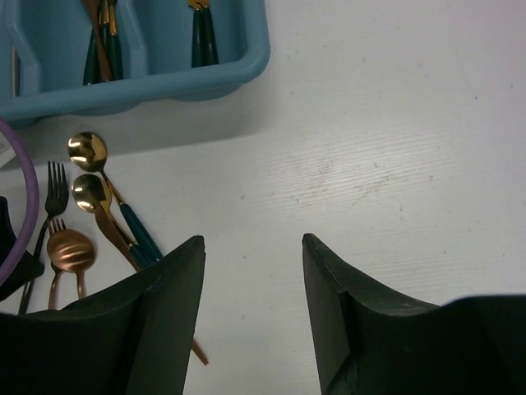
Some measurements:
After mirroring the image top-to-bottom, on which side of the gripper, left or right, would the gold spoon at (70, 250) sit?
left
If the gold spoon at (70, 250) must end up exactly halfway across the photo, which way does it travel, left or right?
right
